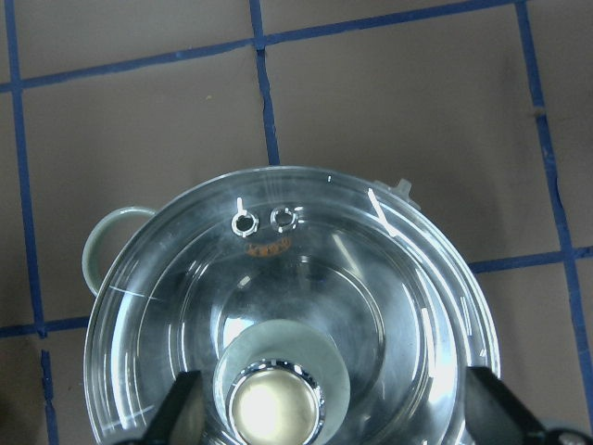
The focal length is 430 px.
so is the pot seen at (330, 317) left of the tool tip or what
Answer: no
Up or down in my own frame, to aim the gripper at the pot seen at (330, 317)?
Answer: down
